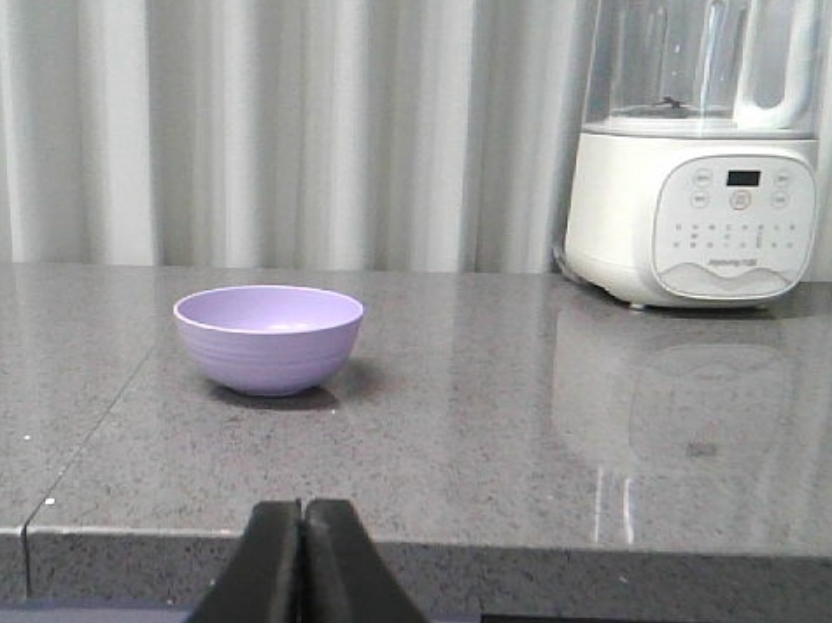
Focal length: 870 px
Prompt: Tell me the gap between the fingertips and the lilac bowl. Measure in m.
Response: 0.426 m.

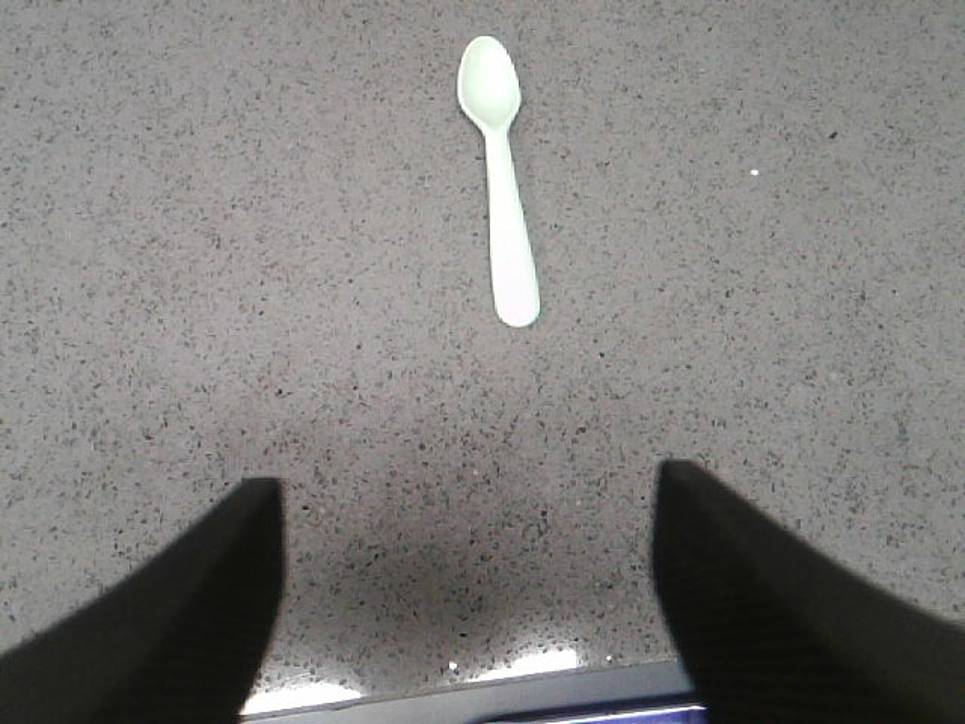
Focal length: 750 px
Prompt: Tell me the gap between the fingertips and the spoon. Measure in m.
Response: 0.307 m.

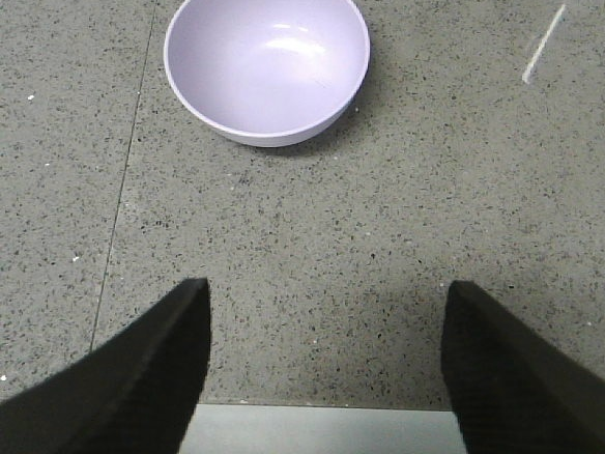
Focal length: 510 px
Prompt: Tell me the gap between the fingertips and the bowl. Measure in m.
Response: 0.301 m.

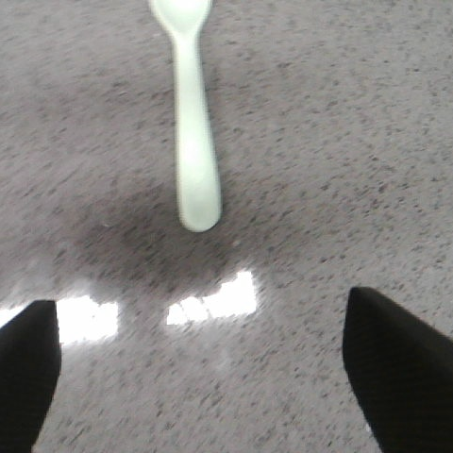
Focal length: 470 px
Prompt: Tell me the gap between the fingertips and the spoon. Measure in m.
Response: 0.186 m.

